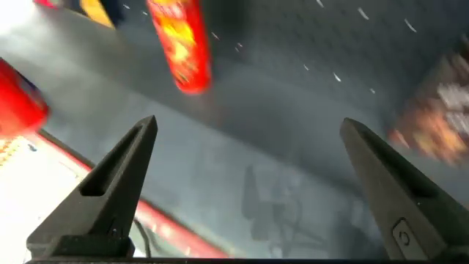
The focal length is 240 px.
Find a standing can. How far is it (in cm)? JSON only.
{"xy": [179, 44], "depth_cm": 34.7}
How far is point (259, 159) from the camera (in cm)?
37.8
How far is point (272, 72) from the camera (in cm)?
45.8
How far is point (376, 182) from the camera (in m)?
0.09
